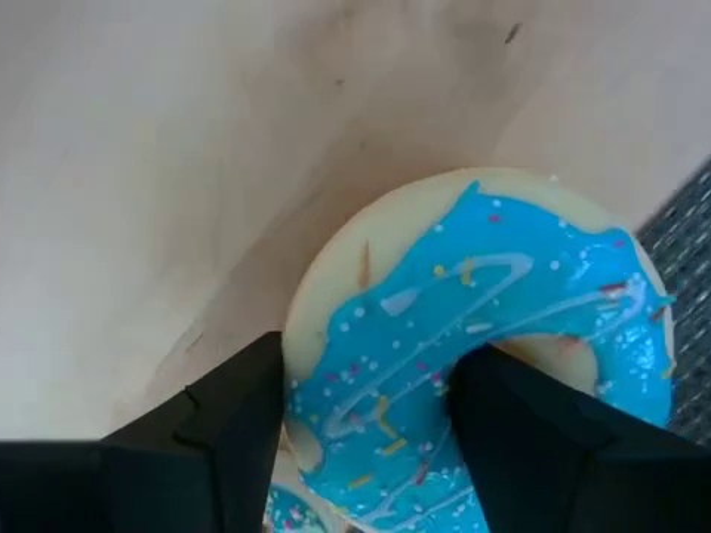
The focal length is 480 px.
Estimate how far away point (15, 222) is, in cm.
12.1
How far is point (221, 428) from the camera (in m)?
0.064
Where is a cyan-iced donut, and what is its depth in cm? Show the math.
Location: (498, 282)
Edge pixels: (283, 350), (673, 350)
Span in pixels = 673 - 283 = 390 px
Actual span ~ 7.2 cm
Distance = focal length * actual span / span in pixels = 480 * 7.2 / 390 = 8.9 cm
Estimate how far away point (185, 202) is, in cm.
11.8
